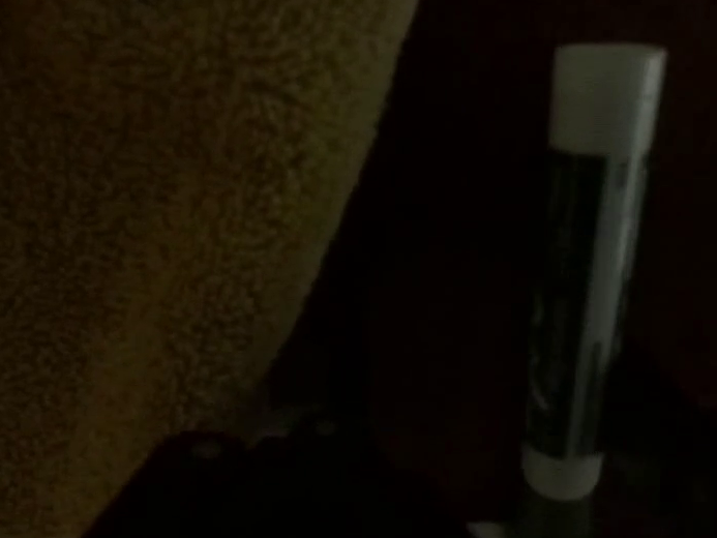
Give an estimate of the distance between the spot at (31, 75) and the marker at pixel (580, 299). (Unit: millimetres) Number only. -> 106
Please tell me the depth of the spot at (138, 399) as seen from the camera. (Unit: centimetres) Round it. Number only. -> 15
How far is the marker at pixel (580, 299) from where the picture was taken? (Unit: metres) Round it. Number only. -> 0.14
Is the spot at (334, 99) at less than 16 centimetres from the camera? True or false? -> true
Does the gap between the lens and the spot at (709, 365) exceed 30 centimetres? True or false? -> false
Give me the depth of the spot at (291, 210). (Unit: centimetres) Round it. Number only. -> 13
